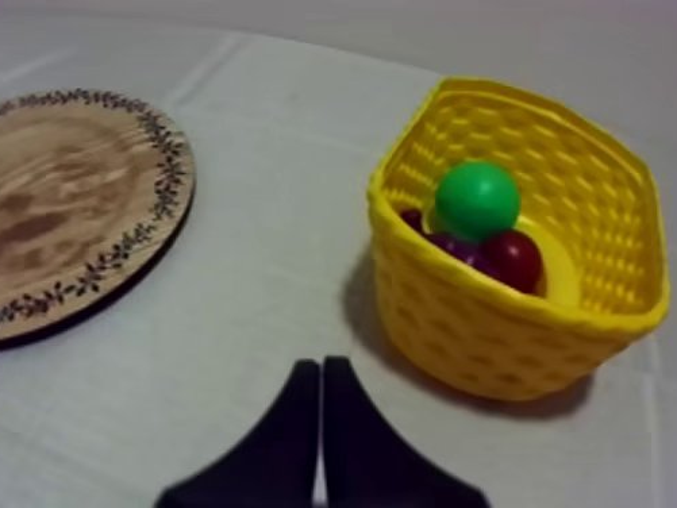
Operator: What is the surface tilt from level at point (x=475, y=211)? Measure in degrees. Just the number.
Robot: 49
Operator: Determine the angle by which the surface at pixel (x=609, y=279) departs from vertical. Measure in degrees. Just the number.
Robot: 15
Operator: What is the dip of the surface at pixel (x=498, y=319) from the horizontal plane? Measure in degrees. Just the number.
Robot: 80
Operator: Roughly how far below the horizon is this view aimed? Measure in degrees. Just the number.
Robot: 46
